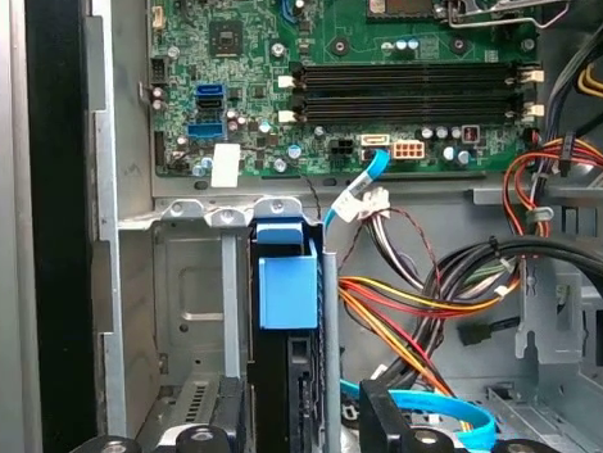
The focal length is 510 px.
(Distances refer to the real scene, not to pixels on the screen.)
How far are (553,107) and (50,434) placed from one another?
1.044ft

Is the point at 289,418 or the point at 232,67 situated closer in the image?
the point at 289,418

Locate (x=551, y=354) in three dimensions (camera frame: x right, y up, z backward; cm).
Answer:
(13.9, -7.1, -29.4)

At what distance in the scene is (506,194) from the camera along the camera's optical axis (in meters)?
0.316

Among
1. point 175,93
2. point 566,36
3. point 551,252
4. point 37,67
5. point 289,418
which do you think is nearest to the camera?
point 37,67

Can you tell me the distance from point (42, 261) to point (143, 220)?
40 mm

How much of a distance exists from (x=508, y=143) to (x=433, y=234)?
7.5 cm

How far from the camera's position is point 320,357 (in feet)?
0.644

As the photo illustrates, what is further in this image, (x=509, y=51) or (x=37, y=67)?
(x=509, y=51)

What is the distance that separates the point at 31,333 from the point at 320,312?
0.804 ft

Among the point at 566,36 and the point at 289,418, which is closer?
the point at 289,418

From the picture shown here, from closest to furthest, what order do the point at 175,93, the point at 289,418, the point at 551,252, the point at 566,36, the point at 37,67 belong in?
the point at 37,67
the point at 289,418
the point at 551,252
the point at 175,93
the point at 566,36

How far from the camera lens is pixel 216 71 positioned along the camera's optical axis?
312 mm

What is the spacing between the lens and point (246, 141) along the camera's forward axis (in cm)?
31.6

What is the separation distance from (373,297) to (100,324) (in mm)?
149

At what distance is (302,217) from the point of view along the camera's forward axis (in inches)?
7.25

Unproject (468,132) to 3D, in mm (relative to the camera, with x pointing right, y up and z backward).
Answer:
(103, 58, -319)

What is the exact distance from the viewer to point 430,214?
34.1 cm

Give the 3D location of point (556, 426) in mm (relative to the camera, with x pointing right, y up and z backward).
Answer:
(147, -116, -308)

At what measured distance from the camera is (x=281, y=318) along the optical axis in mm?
185

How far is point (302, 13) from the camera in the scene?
311 millimetres

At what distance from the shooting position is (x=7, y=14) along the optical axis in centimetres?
32.0
